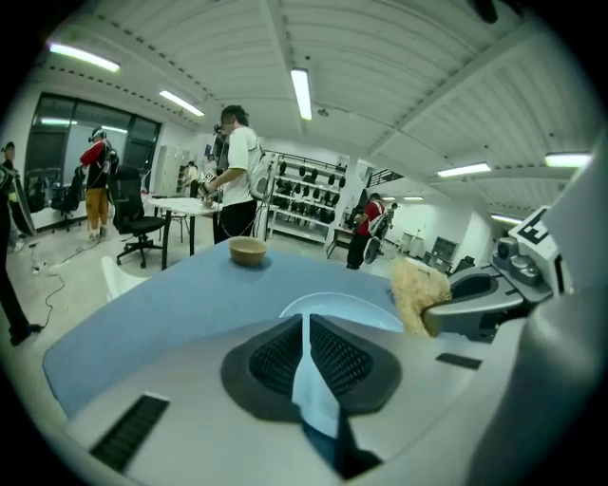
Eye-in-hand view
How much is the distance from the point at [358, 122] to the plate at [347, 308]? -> approx. 3.18 m
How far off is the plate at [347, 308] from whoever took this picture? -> approx. 0.27 m
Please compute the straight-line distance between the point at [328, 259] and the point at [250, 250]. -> approx. 2.42 m
